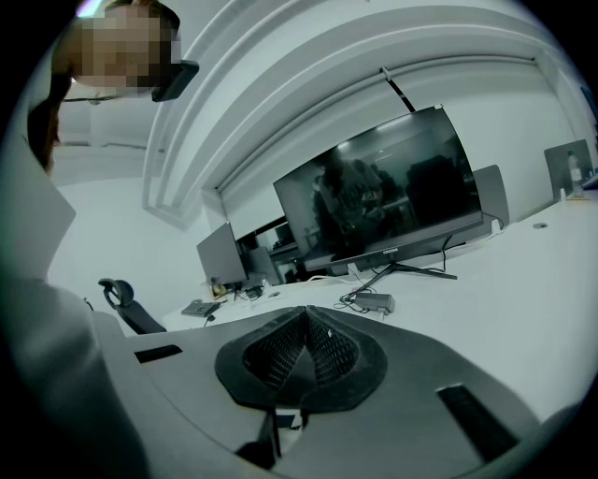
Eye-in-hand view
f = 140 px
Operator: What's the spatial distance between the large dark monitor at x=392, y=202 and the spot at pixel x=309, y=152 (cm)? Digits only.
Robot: 70.2
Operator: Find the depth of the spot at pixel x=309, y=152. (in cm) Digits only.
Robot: 83.1
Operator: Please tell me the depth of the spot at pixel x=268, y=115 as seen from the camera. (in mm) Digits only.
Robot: 709
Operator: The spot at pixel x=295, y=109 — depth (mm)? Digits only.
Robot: 723
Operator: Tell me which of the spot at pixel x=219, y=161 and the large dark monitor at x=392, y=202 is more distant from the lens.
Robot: spot at pixel x=219, y=161
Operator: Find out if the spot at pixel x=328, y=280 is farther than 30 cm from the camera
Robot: yes
